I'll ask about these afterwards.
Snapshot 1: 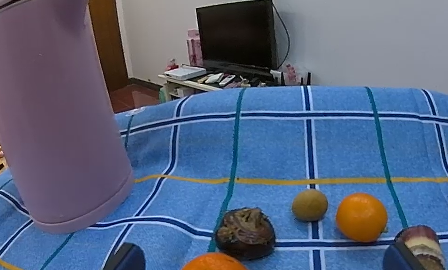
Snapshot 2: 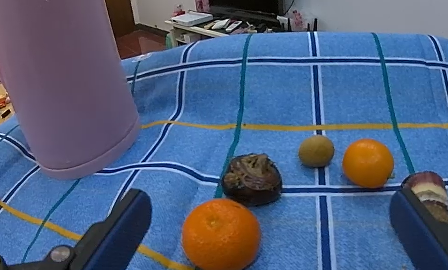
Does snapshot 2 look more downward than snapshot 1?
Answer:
yes
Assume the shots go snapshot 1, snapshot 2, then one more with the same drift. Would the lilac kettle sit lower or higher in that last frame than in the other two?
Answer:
higher
